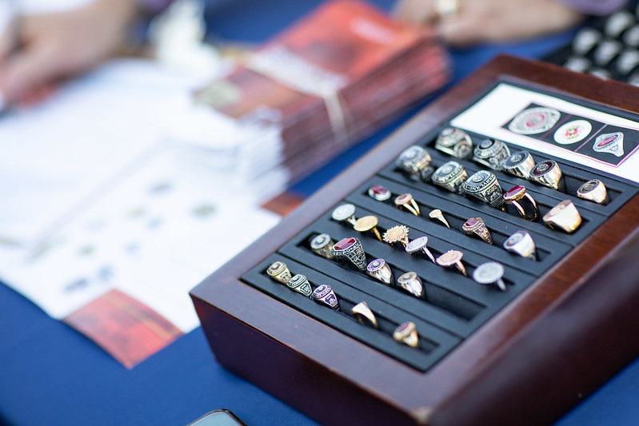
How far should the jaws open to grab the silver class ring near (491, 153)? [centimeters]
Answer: I'd put it at 2.2 centimeters.
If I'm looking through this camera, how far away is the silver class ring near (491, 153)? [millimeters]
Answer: 678 millimeters.
